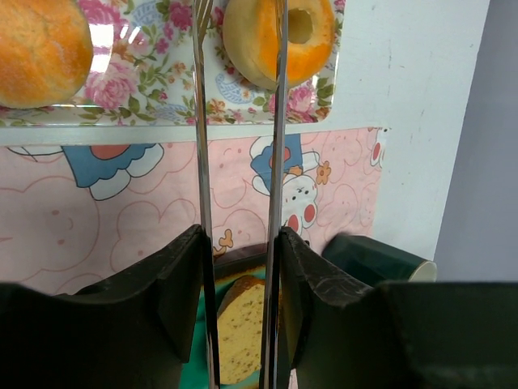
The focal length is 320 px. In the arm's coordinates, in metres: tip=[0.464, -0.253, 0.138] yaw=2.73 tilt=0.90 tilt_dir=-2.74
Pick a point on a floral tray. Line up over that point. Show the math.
Floral tray: at (139, 83)
Where the gripper would land: (145, 187)
Gap right in the picture ~ 0.001 m
Gap up in the picture ~ 0.072 m
Picture right, in the arm's axes = (cos(yaw), sin(yaw)) = (cos(2.73), sin(2.73)) = (-0.916, 0.400)
Picture up, in the arm's axes = (-sin(yaw), cos(yaw)) = (-0.400, -0.916)
Move = gap right * picture right + gap up * picture up = 0.001 * (-0.916, 0.400) + 0.072 * (-0.400, -0.916) = (-0.030, -0.066) m
Target = tip + move = (0.464, -0.253) + (-0.030, -0.066) = (0.434, -0.319) m
Distance to move = sqrt((-0.030)**2 + (-0.066)**2) = 0.072 m
Lined up already (within 0.02 m)? 0.072 >= 0.02, so no
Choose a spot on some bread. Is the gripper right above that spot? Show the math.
Bread: at (45, 40)
Where the gripper would land: (145, 187)
Gap right in the picture ~ -0.055 m
Gap up in the picture ~ 0.087 m
Picture right, in the arm's axes = (cos(yaw), sin(yaw)) = (cos(2.73), sin(2.73)) = (-0.916, 0.400)
Picture up, in the arm's axes = (-sin(yaw), cos(yaw)) = (-0.400, -0.916)
Move = gap right * picture right + gap up * picture up = -0.055 * (-0.916, 0.400) + 0.087 * (-0.400, -0.916) = (0.016, -0.102) m
Target = tip + move = (0.464, -0.253) + (0.016, -0.102) = (0.480, -0.355) m
Distance to move = sqrt(0.016**2 + (-0.102)**2) = 0.103 m
Lined up (within 0.02 m)? 0.103 >= 0.02, so no
